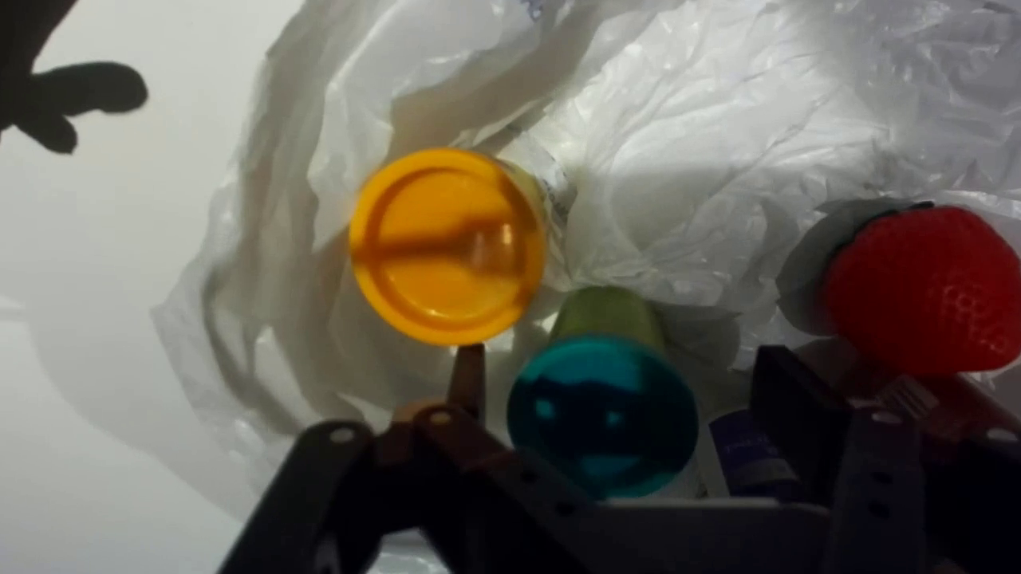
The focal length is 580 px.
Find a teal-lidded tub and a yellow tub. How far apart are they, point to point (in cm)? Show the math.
Teal-lidded tub: at (603, 416), depth ≈ 15.2 cm
Yellow tub: at (447, 247), depth ≈ 14.5 cm
Difference across the image ≈ 5.9 cm
Depth difference = 15.2 - 14.5 = 0.7 cm
Distance = √(difference across the image² + depth difference²) = √(5.9² + 0.7²) = 5.9 cm
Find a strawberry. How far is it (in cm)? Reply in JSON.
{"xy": [925, 290], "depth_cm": 14.1}
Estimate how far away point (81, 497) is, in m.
0.29
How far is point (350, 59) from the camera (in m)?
0.13
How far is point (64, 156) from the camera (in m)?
0.22
